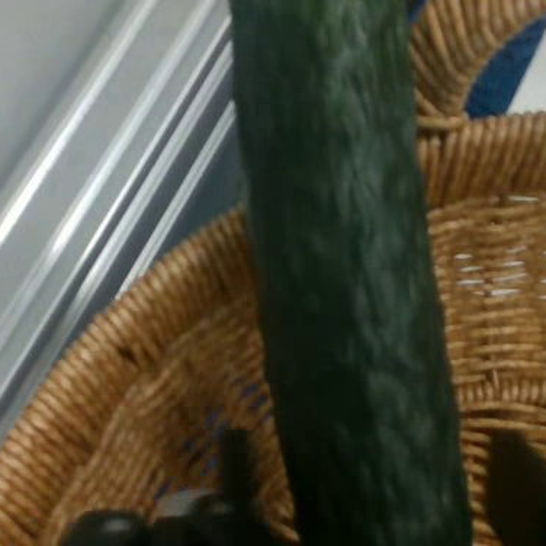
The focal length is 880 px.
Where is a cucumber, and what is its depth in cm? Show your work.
Pixel: (350, 312)
Edges: (259, 297), (433, 275)
Size in pixels = sqrt((433 - 259)^2 + (297 - 275)^2) = 175 px
Real size ≈ 3.3 cm
Depth = focal length * real size / size in pixels = 880 * 3.3 / 175 = 16.6 cm
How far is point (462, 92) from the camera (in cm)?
19.6
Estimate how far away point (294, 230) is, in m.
0.16
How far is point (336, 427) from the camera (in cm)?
16.2
